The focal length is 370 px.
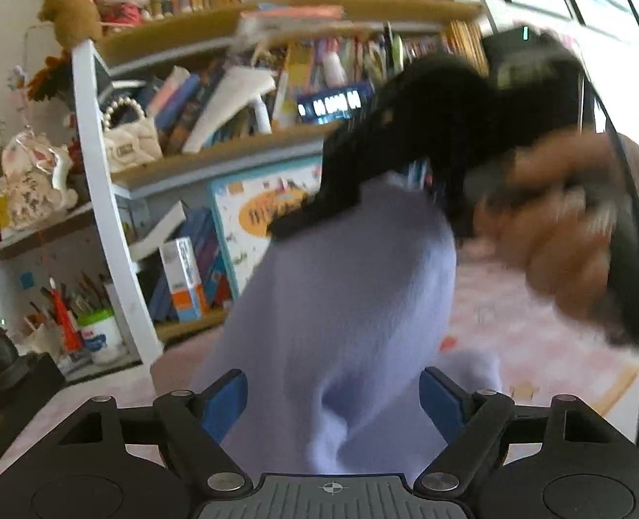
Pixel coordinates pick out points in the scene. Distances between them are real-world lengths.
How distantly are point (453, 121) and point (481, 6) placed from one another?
0.920 metres

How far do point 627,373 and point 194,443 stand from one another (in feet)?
1.052

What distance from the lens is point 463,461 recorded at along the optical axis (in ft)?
0.199

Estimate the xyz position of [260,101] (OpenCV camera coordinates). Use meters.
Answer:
(-0.117, -0.310, 0.664)

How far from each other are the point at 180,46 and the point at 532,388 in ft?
2.796

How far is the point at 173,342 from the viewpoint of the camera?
635 millimetres

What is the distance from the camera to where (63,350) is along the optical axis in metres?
0.650

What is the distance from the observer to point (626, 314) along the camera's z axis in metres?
0.085

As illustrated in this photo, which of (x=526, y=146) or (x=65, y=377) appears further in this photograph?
(x=65, y=377)

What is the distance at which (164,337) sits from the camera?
609 millimetres

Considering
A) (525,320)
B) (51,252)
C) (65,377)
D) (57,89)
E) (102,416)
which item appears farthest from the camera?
(51,252)

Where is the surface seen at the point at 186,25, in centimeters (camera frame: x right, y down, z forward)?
(-27.0, -47.4, 59.0)

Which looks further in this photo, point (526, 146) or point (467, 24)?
point (467, 24)

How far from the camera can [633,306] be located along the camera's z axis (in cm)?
8.2

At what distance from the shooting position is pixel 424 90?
0.441ft

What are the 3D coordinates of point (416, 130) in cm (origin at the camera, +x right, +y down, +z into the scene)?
(4.1, -5.7, 14.8)

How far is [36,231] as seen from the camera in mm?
560

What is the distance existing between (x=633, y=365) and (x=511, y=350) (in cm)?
13.1

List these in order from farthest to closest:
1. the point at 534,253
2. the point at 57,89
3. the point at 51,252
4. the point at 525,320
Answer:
the point at 51,252
the point at 57,89
the point at 525,320
the point at 534,253

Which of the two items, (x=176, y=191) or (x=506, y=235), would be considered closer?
(x=506, y=235)

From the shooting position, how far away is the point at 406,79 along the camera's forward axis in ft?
0.442

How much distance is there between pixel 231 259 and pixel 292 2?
0.531m

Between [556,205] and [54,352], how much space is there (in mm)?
846
